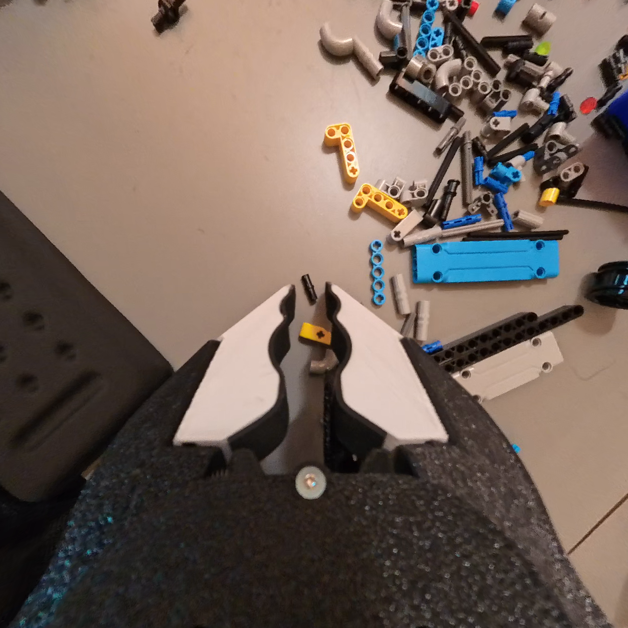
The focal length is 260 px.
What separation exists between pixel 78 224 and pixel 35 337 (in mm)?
67

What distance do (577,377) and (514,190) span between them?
0.128m

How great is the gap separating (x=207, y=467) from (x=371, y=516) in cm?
3.6

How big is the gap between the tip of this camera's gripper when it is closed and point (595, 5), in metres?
0.255

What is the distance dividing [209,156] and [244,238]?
52mm

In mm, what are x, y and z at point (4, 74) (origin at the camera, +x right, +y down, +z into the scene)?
(-175, -135, 149)

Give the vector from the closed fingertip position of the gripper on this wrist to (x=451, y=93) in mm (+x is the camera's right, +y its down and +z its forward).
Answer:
(82, -116, 4)

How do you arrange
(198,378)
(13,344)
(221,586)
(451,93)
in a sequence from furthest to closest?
(451,93) → (13,344) → (198,378) → (221,586)

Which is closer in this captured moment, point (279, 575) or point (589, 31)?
point (279, 575)

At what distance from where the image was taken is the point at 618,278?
0.151 meters

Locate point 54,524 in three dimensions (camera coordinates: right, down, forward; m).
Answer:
(-0.157, 0.127, 0.159)

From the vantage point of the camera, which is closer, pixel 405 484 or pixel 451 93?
pixel 405 484

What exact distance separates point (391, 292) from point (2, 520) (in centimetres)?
25.0

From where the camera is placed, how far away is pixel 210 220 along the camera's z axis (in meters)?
0.158

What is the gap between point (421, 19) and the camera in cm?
15.9

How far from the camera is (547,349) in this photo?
163mm

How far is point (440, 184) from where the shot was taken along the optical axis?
165 millimetres

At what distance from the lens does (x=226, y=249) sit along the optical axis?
0.159 m

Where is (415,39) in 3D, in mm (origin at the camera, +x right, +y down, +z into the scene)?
(63, -169, 162)

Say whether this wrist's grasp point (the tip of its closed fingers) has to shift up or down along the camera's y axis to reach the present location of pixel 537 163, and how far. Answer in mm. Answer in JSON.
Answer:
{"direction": "up", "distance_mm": 79}

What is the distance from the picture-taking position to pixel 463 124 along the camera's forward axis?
0.525ft

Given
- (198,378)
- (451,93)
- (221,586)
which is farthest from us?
(451,93)

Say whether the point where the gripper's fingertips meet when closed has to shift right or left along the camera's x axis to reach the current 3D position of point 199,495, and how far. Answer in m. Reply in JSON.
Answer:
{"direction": "left", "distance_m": 0.021}

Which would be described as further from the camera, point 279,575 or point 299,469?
point 299,469

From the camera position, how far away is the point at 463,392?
7.5cm

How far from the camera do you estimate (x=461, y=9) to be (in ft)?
0.515

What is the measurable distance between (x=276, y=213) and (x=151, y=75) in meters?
0.107
